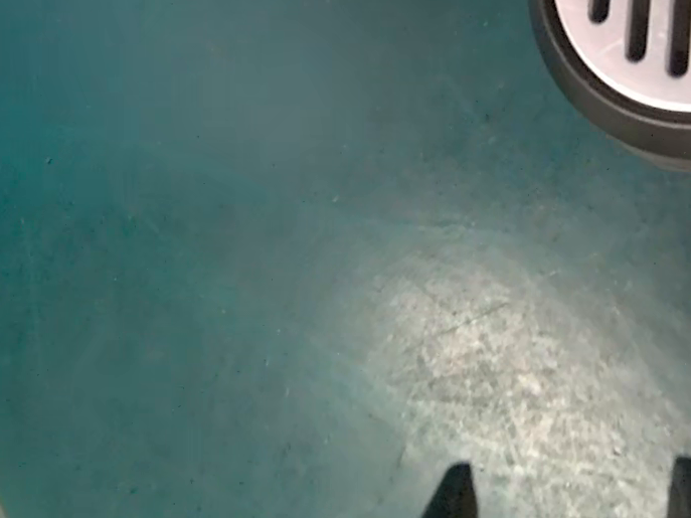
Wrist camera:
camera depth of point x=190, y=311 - 24.3 centimeters
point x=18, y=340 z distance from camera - 30.2 centimeters
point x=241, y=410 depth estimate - 22.4 centimeters
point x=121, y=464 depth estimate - 25.7 centimeters
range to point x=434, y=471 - 17.9 centimeters
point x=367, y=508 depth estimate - 19.2 centimeters
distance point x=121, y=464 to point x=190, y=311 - 5.1 centimeters
